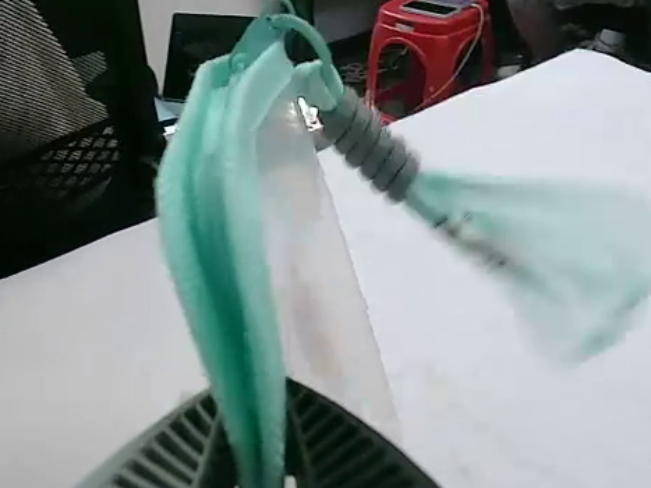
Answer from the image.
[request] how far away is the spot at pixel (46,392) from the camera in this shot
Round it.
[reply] About 14 inches
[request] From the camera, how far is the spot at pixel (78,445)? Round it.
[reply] About 13 inches
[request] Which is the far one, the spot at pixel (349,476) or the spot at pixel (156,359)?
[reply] The spot at pixel (156,359)
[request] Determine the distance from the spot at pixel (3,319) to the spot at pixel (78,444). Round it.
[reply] About 5 inches
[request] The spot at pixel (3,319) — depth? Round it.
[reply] About 16 inches
